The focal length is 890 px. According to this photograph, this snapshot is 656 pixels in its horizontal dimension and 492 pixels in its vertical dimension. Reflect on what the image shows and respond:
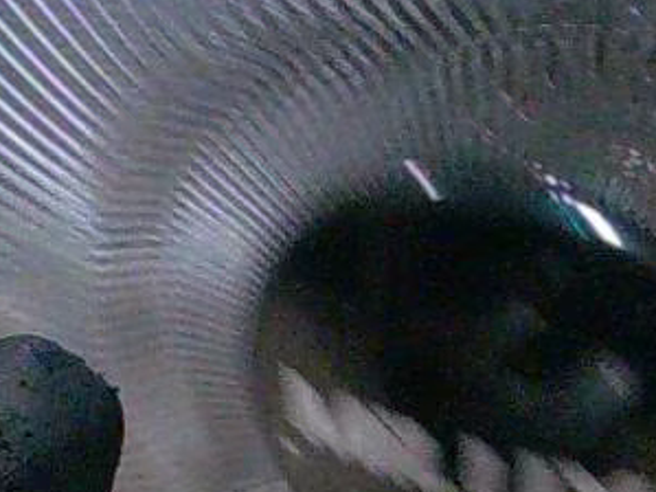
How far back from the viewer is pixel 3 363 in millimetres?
96

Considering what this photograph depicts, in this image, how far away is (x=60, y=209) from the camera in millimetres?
235

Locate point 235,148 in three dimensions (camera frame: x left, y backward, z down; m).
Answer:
(0.022, -0.215, -0.023)

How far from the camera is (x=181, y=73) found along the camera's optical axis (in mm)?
207

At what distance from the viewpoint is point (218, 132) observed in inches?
8.46

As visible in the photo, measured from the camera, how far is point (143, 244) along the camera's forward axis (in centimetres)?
24.1

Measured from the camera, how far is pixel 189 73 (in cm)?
20.6

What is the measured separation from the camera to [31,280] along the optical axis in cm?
24.6

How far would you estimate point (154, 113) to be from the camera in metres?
0.215

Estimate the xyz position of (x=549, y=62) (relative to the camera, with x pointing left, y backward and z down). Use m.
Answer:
(-0.040, -0.163, -0.033)

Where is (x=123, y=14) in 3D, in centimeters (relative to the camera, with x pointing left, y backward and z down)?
(4.4, -20.0, -5.0)

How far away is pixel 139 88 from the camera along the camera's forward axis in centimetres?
21.2
